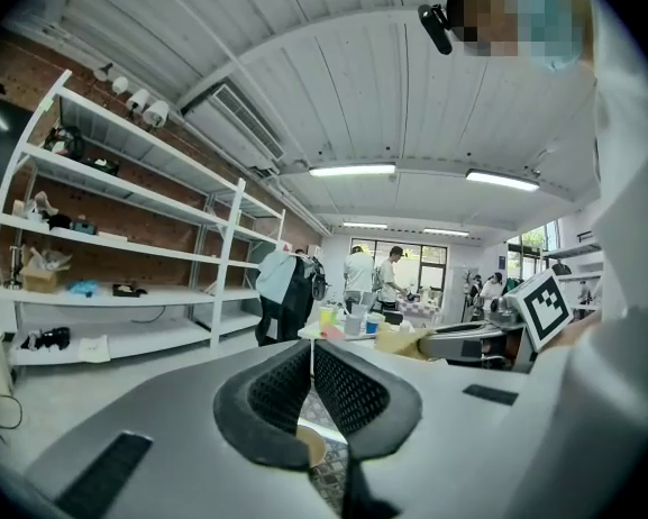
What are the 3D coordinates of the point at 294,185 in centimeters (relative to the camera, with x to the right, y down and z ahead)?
(-65.0, -168.0, 362.3)

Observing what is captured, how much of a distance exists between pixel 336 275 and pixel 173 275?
4.752 metres

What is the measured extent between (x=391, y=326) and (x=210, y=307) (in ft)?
7.768

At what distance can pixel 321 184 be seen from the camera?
3396 mm

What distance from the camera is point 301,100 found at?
1478 millimetres

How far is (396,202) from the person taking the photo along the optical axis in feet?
12.135

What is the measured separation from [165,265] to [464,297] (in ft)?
22.333

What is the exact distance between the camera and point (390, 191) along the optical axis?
3273mm

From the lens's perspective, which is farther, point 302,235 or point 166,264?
point 302,235

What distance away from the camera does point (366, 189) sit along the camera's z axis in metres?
3.353

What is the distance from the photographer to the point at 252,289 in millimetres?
2686

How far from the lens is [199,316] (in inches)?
74.53

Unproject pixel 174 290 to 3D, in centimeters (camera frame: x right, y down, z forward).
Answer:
(-162.2, 34.7, 144.7)

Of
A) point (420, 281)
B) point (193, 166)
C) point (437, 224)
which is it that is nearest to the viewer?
point (193, 166)

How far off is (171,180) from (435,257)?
6659mm

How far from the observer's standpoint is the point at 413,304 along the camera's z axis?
2.377m

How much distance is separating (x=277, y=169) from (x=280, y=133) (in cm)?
74.7

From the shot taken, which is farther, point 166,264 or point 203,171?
point 166,264

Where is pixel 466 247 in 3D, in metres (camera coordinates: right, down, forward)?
(4.812, -0.379, 4.835)

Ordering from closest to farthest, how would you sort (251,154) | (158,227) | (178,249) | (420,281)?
(158,227) < (178,249) < (251,154) < (420,281)

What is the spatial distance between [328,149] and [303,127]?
54.1 cm

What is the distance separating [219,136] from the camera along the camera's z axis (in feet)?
5.459

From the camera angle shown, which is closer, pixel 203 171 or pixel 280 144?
pixel 203 171
